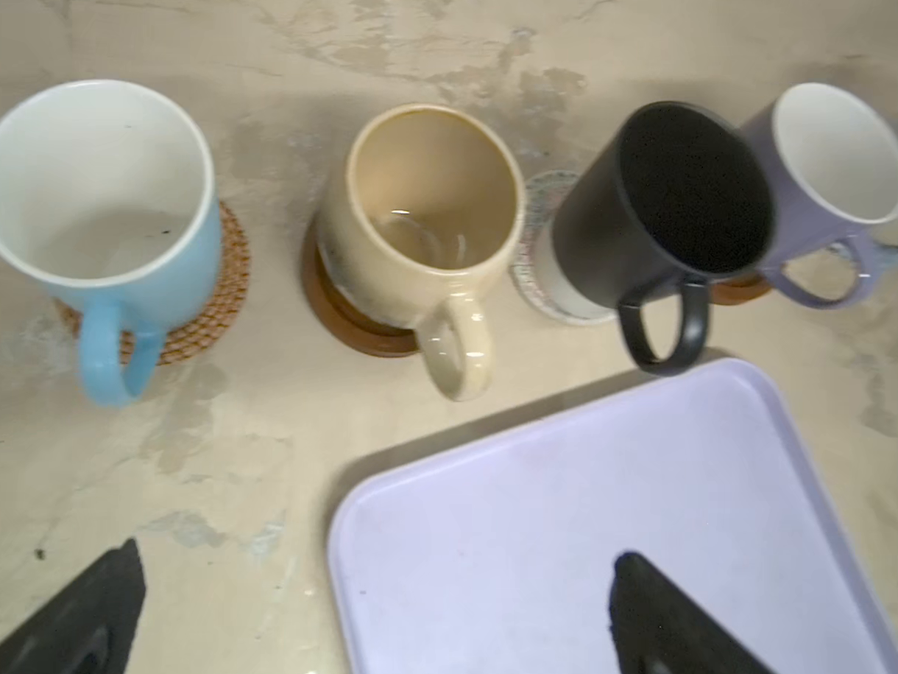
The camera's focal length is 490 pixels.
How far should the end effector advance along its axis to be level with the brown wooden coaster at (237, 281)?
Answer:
Something like 201mm.
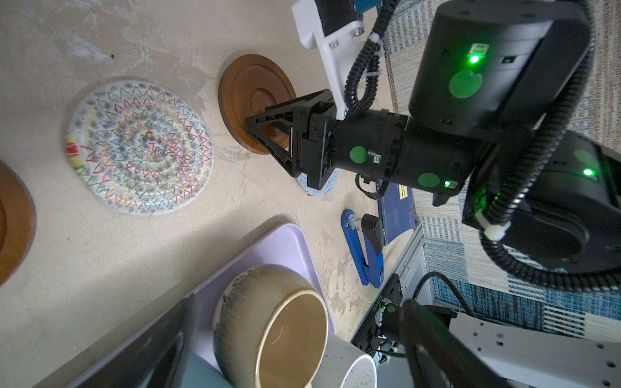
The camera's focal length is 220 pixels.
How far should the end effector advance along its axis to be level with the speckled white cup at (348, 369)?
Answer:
Something like 56mm.
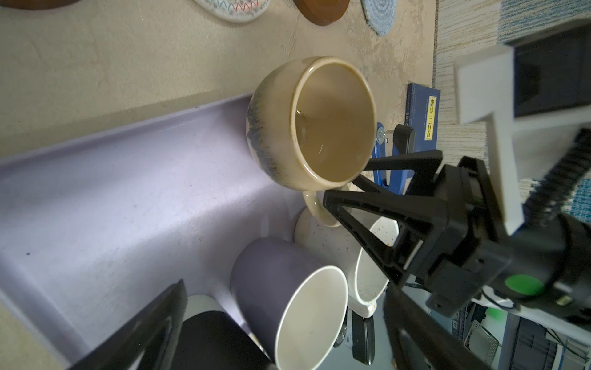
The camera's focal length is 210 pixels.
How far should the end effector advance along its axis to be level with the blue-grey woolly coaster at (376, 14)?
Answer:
Something like 312mm.
